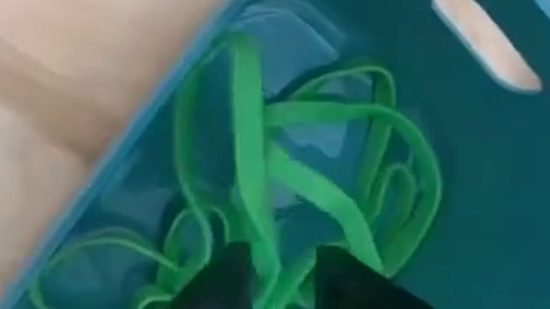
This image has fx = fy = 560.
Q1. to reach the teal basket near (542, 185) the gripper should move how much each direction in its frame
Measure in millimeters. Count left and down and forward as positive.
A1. [-64, -4, 31]

